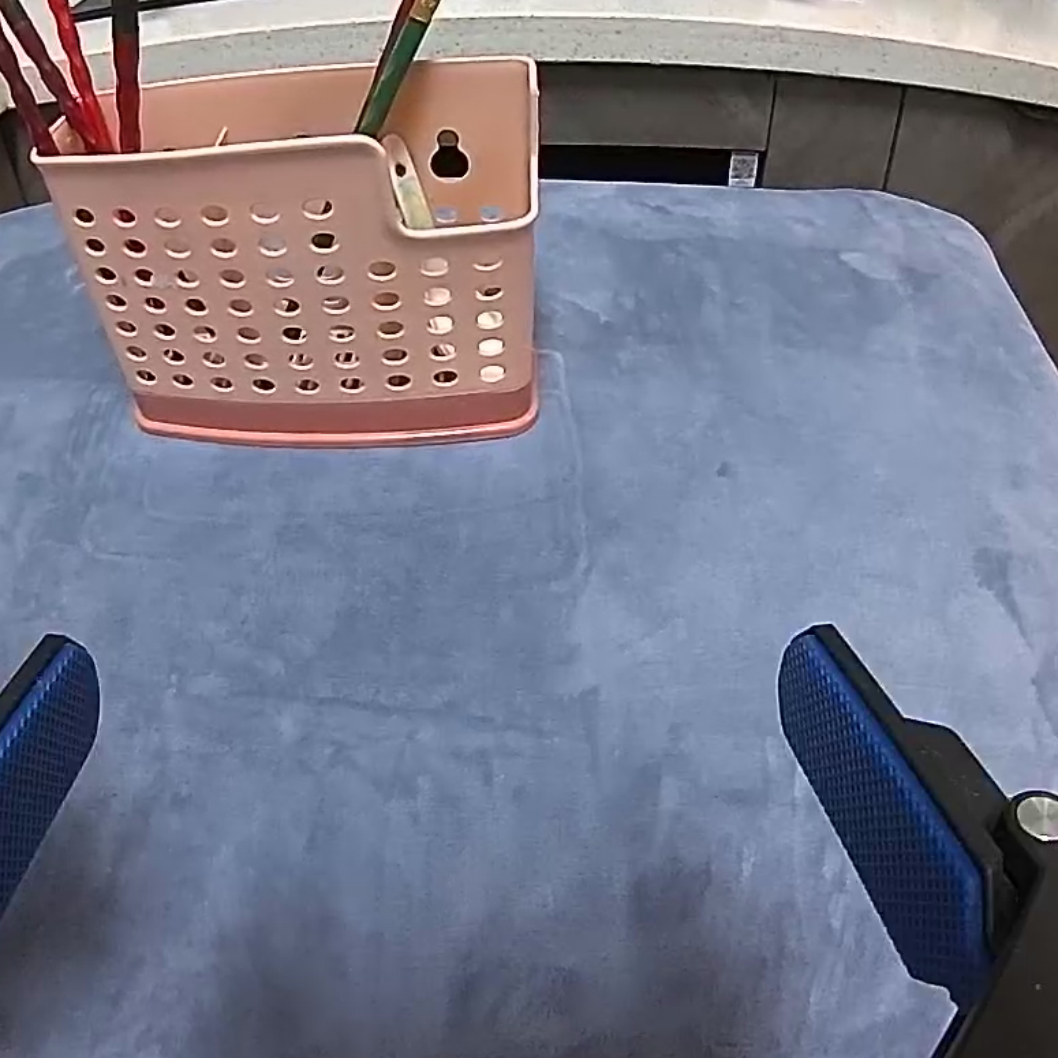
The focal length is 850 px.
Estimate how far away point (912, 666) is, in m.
0.263
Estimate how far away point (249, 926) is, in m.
0.222
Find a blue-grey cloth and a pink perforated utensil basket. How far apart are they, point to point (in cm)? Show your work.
Blue-grey cloth: pixel (438, 916), depth ≈ 22.3 cm
Pink perforated utensil basket: pixel (265, 295), depth ≈ 30.9 cm
Gap in the image plane ≈ 20.6 cm
Depth gap = 30.9 − 22.3 = 8.6 cm
Straight-line distance = √(gap in the image plane² + depth gap²) = √(20.6² + 8.6²) = 22.3 cm
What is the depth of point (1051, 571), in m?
0.281
